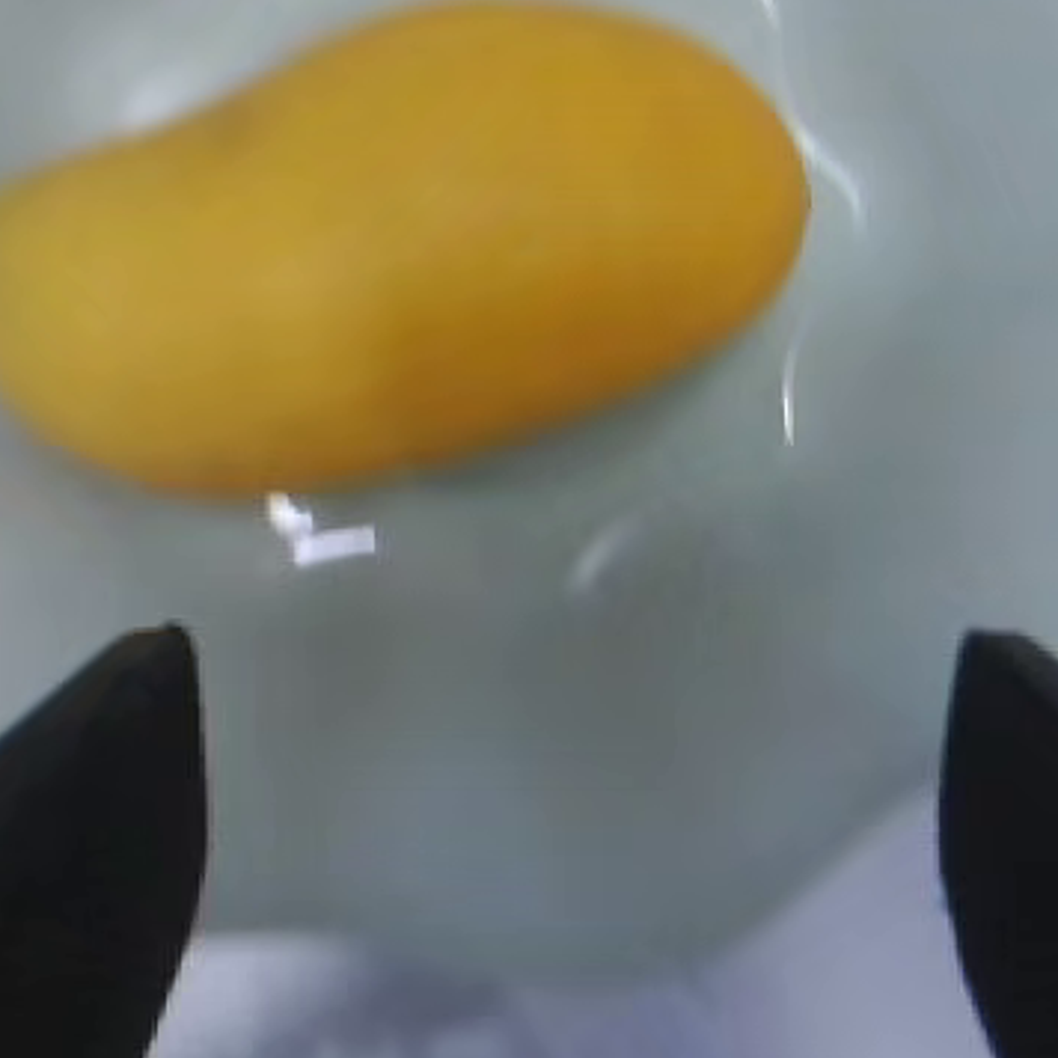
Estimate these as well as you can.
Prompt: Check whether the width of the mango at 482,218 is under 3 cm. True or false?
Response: false

